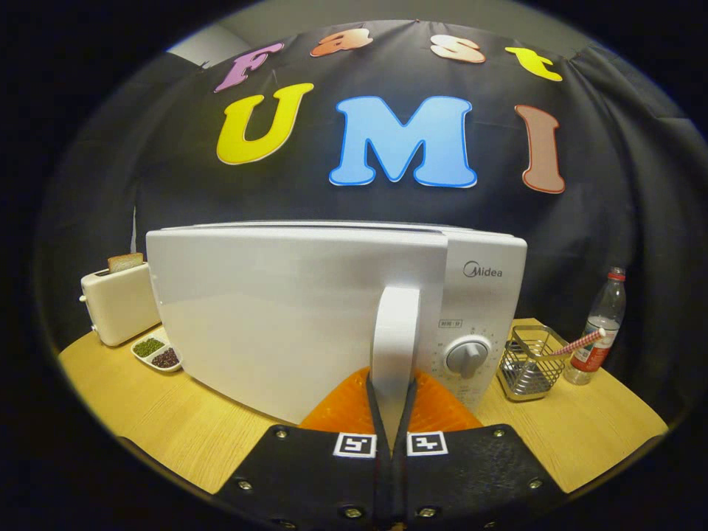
The camera is separated from the spot at pixel (519,229) by 45.9 centimeters.
The white microwave near (487,294) appears at a camera distance of 15.4 centimeters.
The depth at the grey dial near (467,356) is 15.9 centimeters.
The spot at pixel (514,248) has a depth from the camera of 14.4 centimeters.
The spot at pixel (255,178) lies at roughly 56.7 centimeters from the camera.
By my estimate, the spot at pixel (299,150) is 54.0 centimeters from the camera.
The distance from the white microwave near (487,294) to the grey dial near (467,356) is 5.9 centimeters.
The depth of the spot at pixel (383,190) is 52.1 centimeters.
